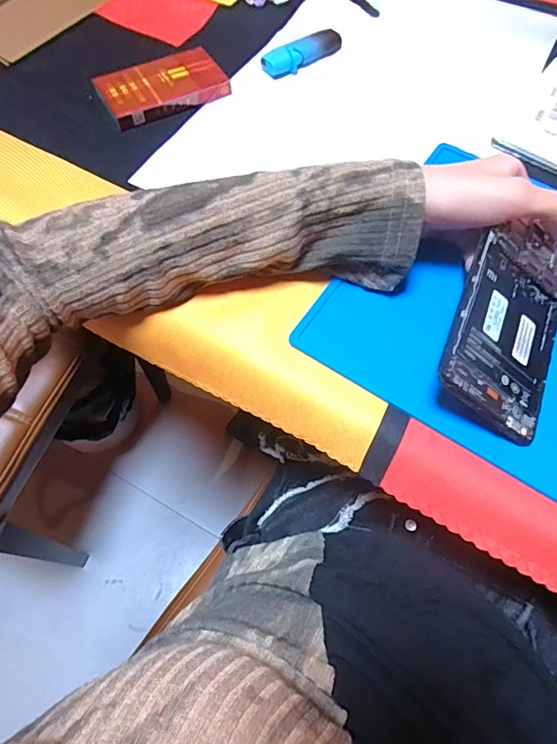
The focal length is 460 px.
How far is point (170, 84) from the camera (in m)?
0.38
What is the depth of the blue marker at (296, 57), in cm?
41.3
